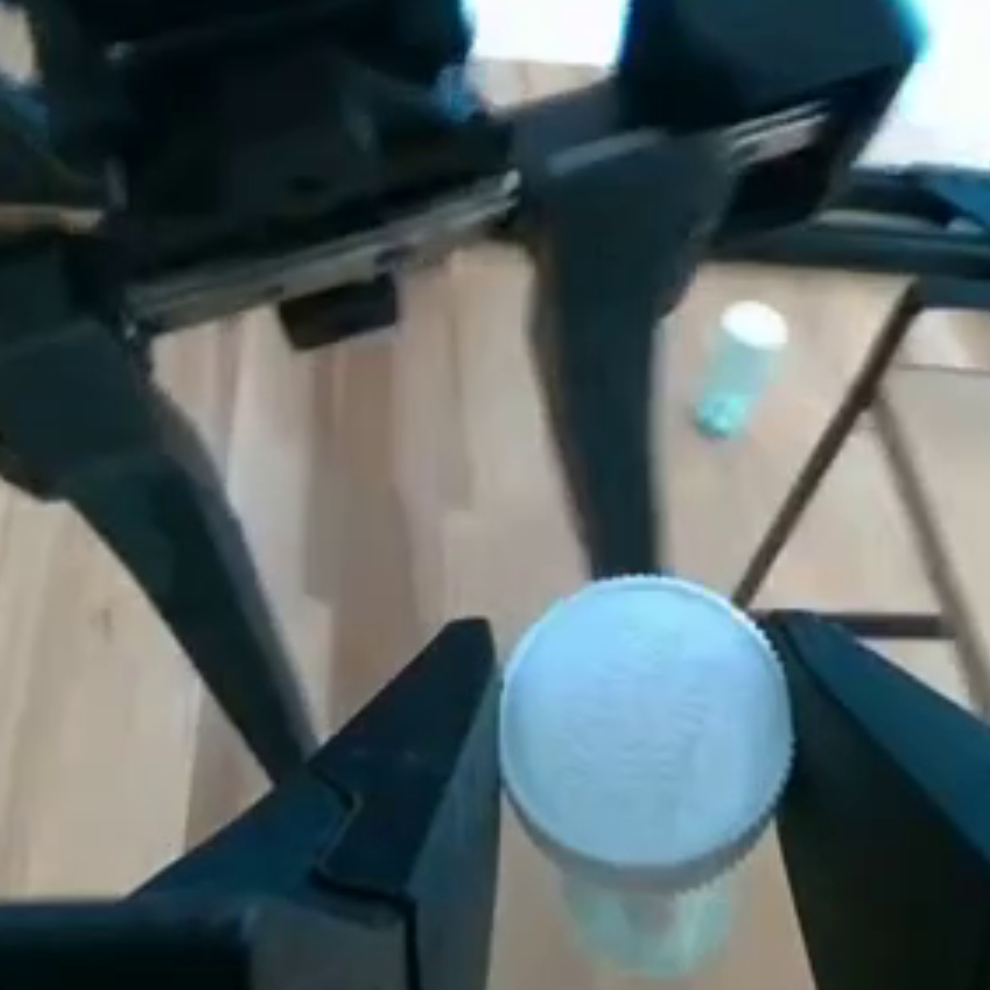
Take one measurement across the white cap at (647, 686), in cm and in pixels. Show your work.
Real span: about 2.5 cm
Edges: (647, 578), (647, 886)
Span in pixels = 886 - 578 = 308 px
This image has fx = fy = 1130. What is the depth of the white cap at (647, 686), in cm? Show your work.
Depth = focal length * real span / span in pixels = 1130 * 2.5 / 308 = 9.2 cm
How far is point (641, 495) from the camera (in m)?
0.19
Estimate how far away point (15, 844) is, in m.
0.36
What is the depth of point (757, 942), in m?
0.38
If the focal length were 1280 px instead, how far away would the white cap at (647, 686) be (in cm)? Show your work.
Depth = focal length * real span / span in pixels = 1280 * 2.5 / 308 = 10.4 cm
